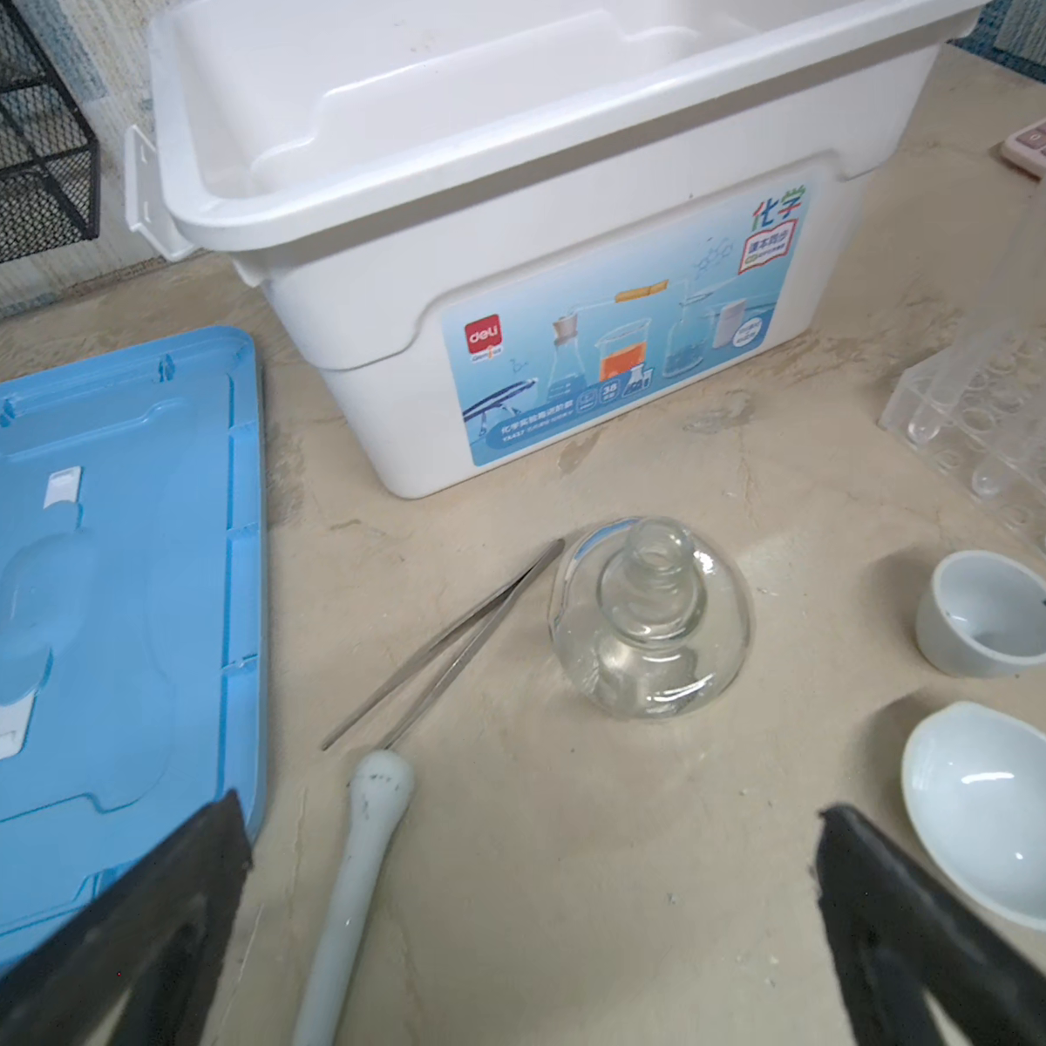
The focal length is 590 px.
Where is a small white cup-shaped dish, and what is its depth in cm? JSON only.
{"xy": [994, 616], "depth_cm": 24.2}
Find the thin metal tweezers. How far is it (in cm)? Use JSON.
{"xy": [474, 616], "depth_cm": 28.1}
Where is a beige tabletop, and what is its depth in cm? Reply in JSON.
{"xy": [675, 904], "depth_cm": 21.2}
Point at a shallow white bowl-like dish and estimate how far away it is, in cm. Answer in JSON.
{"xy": [1015, 817], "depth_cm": 20.6}
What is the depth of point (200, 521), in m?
0.33
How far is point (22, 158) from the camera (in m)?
0.42
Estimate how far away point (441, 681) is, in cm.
26.5
